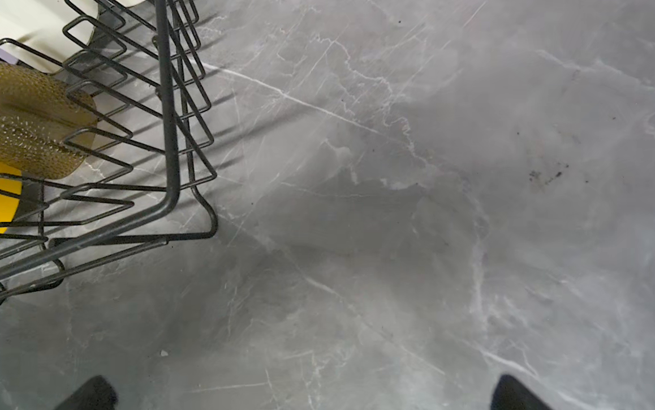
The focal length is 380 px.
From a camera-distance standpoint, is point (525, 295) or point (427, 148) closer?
point (525, 295)

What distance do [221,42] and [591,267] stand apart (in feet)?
0.911

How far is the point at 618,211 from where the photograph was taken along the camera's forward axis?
19.8cm

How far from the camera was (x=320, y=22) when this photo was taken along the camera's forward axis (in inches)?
10.66

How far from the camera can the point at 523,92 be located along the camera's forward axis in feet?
0.725

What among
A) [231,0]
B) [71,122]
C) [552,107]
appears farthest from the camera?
[231,0]

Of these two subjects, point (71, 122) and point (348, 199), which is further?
point (71, 122)

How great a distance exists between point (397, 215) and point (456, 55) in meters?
0.098

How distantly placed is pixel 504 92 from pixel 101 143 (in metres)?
0.307

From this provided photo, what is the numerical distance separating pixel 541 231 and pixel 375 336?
100mm

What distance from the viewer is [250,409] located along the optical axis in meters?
0.234

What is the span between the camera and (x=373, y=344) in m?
0.220

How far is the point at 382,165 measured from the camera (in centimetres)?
23.8

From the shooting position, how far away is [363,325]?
0.224 m

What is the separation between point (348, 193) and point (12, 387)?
12.33 inches

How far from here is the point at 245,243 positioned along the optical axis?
0.839 ft

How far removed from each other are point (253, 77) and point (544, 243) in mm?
211

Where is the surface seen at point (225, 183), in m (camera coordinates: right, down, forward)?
(-0.075, -0.015, 0.270)

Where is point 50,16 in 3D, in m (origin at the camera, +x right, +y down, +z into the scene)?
(-0.218, -0.138, 0.270)

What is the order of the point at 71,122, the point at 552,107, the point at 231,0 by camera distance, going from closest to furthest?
the point at 552,107 → the point at 71,122 → the point at 231,0

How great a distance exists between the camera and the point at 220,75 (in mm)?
290

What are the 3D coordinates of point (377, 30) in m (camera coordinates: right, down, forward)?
(0.033, -0.110, 0.256)
